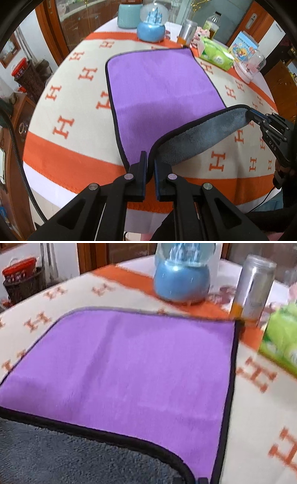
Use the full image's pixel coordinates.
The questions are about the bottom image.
<question>How far are the purple-and-grey plush towel at (129, 374) and pixel (106, 402) from each other? No need to be exact. Reply in plain English.</question>
<answer>The distance from the purple-and-grey plush towel at (129, 374) to pixel (106, 402) is 47 mm.</answer>
<question>how far between pixel (107, 372) and the blue snow globe at (182, 275)
No need to be exact. Reply in plain English.</question>
<answer>In the real scene, pixel (107, 372) and the blue snow globe at (182, 275) are separated by 213 mm, point to point.</answer>
<question>Let me know the depth of the blue snow globe at (182, 275). No need to be exact. Reply in plain English.</question>
<answer>Along the camera's viewing axis, the blue snow globe at (182, 275) is 388 mm out.</answer>
<question>camera to the purple-and-grey plush towel at (129, 374) distance pls
No need to be exact. Reply in plain English.</question>
<answer>The distance from the camera to the purple-and-grey plush towel at (129, 374) is 285 mm.</answer>
<question>Could you check which is nearer to the camera, pixel (96, 399) or pixel (153, 454)? Reply in plain English.</question>
<answer>Weighing pixel (96, 399) against pixel (153, 454) for camera distance, the nearer is pixel (153, 454).</answer>
<question>How far is pixel (96, 399) from pixel (153, 454)? No need to be exact. Reply in plain English.</question>
<answer>As the crow flies, pixel (96, 399) to pixel (153, 454) is 140 mm.</answer>
